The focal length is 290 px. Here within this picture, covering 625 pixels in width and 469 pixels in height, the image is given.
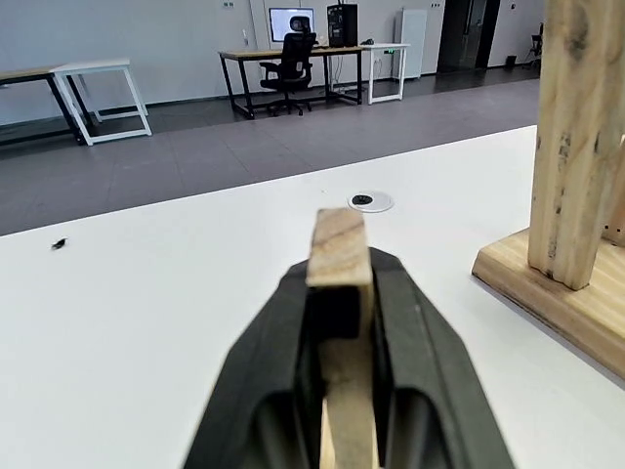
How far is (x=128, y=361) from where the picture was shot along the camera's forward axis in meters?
0.19

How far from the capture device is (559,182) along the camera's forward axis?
0.16m

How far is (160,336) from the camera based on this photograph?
20.8 cm

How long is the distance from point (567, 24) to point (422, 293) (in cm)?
13.7

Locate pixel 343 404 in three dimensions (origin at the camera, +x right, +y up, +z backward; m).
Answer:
(0.005, -0.041, -0.079)

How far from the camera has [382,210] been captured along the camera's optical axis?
33.6cm

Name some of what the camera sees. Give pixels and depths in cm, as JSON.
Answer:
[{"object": "short wooden crossbar", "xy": [341, 240], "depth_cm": 7.4}]

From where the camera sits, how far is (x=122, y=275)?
0.26m

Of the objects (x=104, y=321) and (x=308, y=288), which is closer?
(x=308, y=288)

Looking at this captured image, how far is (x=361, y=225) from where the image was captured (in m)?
0.08

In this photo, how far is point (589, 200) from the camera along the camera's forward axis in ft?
0.50

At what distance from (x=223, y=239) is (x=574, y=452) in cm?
29.2

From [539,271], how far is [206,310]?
0.803 ft

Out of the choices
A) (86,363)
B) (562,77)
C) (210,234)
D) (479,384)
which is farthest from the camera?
(210,234)

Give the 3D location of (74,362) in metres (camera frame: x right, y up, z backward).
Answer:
(-0.165, -0.075, -0.195)

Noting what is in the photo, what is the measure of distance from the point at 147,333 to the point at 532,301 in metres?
0.27

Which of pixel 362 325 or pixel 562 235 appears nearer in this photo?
pixel 362 325

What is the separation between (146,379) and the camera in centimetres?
18.4
